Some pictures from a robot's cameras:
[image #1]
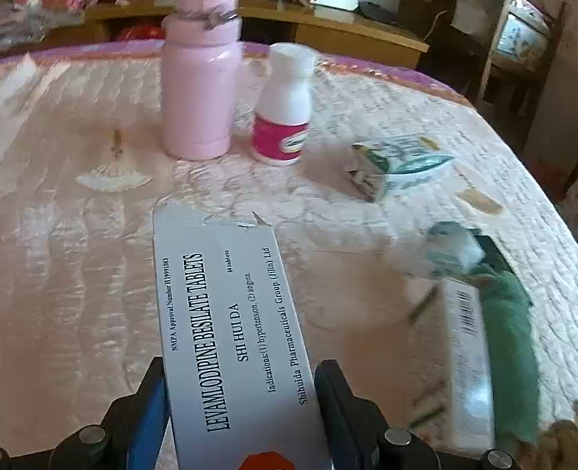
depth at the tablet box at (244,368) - 10.2 cm
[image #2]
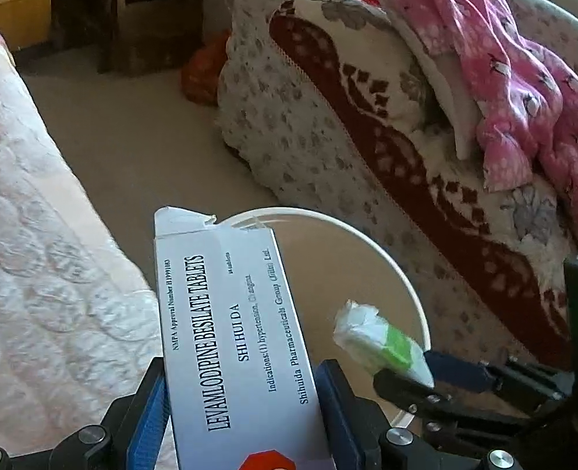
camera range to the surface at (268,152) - 85.7 cm
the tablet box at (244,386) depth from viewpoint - 9.9 cm
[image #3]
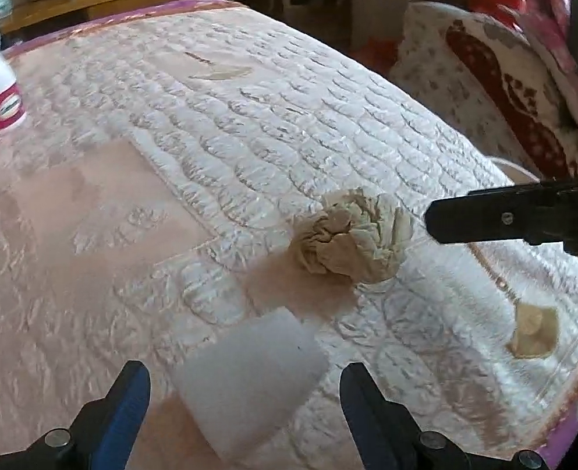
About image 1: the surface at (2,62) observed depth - 47.1 cm
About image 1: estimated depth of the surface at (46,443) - 13.2 cm
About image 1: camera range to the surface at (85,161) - 28.9 cm
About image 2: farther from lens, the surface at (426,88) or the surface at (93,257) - The surface at (426,88)
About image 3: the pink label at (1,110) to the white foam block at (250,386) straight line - 33.7 cm
